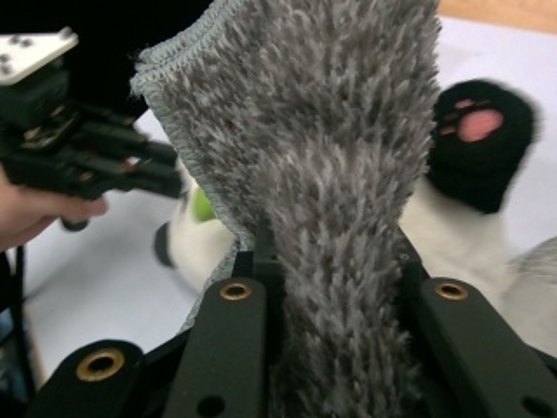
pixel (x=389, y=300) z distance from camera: 76 millimetres
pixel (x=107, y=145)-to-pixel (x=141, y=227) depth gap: 117 millimetres
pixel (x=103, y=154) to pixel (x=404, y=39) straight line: 252 millimetres
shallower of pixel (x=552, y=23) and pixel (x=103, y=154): pixel (x=103, y=154)
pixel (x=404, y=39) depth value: 78 millimetres
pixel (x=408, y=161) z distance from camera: 80 millimetres
